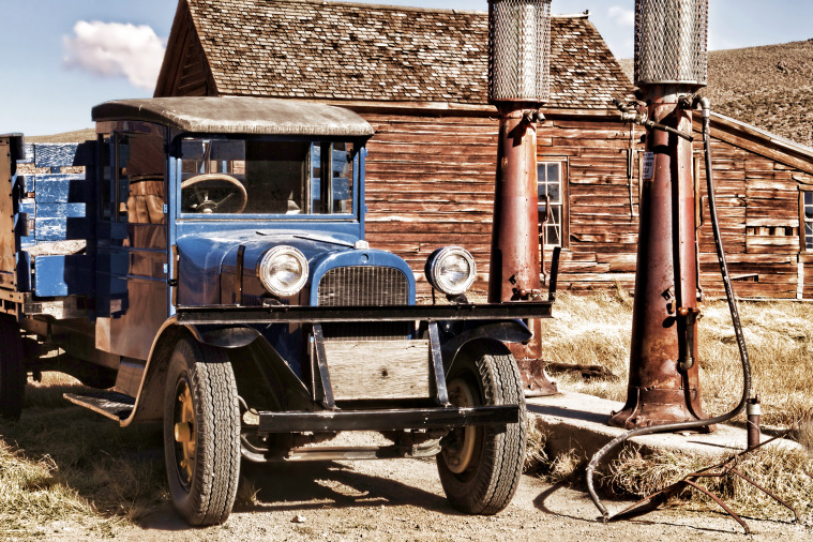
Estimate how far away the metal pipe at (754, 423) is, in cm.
637.1
